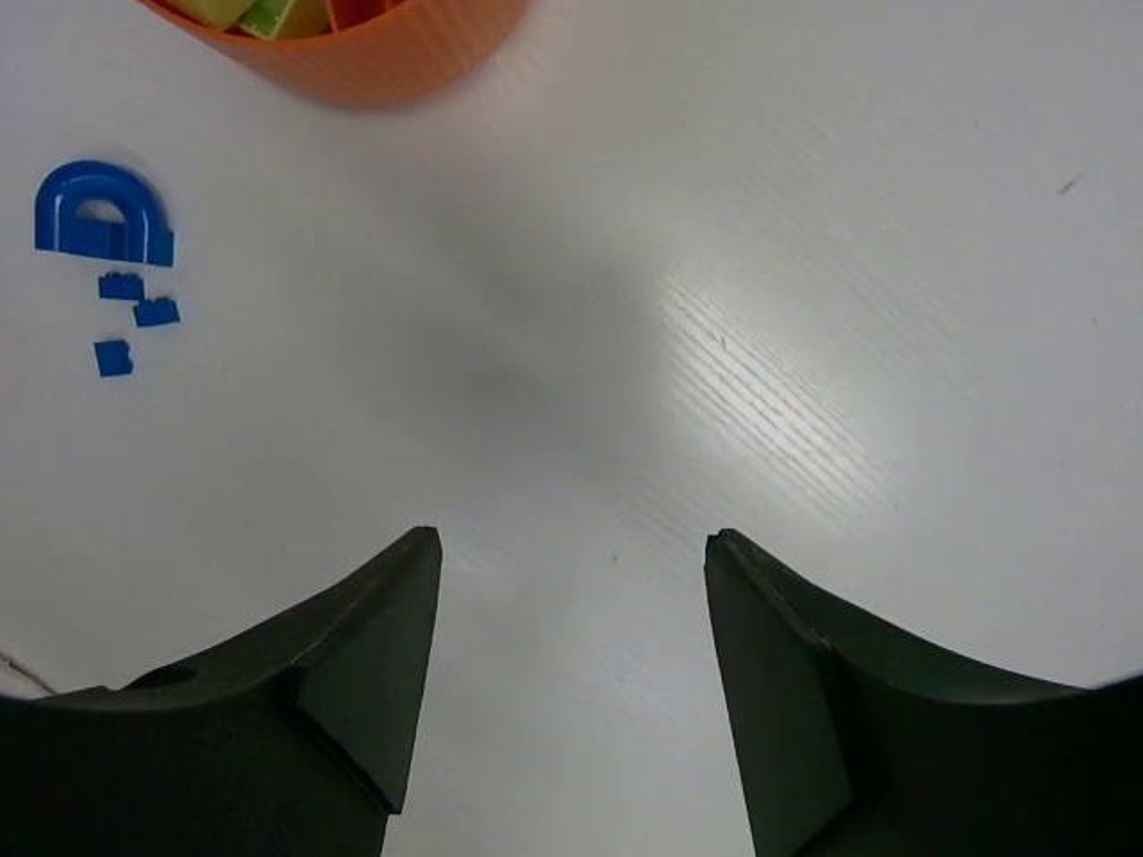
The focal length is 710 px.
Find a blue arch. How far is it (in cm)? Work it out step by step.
Pixel: (140, 240)
Edges: (101, 258), (112, 164)
Apparent size = sqrt((112 - 101)^2 + (258 - 164)^2) = 95 px
Actual size: about 3.9 cm
Depth = focal length * actual size / apparent size = 710 * 3.9 / 95 = 29.1 cm
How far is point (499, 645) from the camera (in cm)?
33.3
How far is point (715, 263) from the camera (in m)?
0.295
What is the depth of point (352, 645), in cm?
9.1
